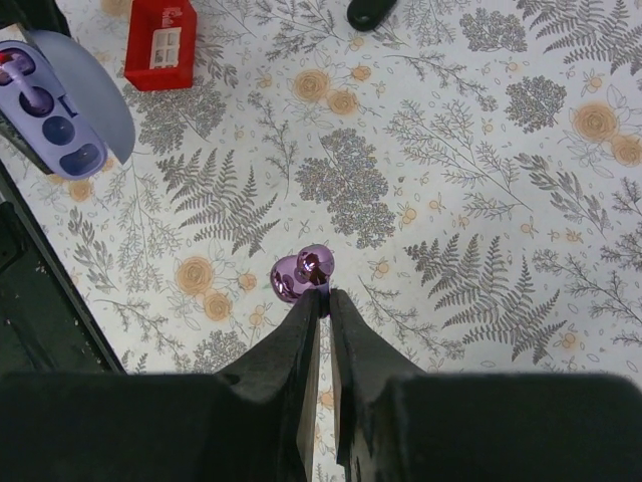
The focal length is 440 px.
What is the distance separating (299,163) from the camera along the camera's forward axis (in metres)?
0.457

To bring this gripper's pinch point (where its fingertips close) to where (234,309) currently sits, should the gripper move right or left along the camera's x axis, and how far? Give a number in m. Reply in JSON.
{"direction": "left", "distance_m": 0.088}

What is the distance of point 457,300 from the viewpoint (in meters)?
0.404

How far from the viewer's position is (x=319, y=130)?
46.1 centimetres

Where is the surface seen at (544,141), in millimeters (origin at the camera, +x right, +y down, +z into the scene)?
(220, -98, 422)

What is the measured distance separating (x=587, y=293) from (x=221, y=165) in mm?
382

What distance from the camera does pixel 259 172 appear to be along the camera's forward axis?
0.462 metres

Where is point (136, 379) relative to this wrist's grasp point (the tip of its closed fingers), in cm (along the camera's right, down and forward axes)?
(-1.5, -0.9, -11.6)

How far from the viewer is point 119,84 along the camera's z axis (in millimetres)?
513

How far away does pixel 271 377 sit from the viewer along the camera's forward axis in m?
0.076

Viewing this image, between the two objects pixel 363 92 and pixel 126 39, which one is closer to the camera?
pixel 363 92

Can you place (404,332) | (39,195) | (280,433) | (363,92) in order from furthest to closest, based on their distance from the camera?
(39,195)
(363,92)
(404,332)
(280,433)

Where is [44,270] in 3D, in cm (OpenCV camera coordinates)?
(-30.5, 3.3, 47.9)

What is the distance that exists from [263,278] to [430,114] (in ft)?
0.785

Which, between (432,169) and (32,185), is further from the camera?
(32,185)

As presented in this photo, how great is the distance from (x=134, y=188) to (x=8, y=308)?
0.621 ft

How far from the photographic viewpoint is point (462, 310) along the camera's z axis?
40.2 centimetres

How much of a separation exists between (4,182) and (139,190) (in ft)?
0.578

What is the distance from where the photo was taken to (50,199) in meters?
0.496

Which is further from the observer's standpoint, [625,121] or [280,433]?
[625,121]

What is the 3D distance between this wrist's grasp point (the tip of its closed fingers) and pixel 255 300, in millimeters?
296

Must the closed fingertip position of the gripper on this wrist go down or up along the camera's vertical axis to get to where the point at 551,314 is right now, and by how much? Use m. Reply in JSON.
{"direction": "down", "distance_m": 0.047}

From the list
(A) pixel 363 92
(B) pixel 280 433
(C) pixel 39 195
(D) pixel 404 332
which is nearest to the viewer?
(B) pixel 280 433

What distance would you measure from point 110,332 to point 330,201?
26.6cm

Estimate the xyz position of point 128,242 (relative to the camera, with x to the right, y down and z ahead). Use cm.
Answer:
(-20.7, 0.2, 47.0)

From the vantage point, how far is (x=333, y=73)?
1.550ft

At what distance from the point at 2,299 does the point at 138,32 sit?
1.095 feet
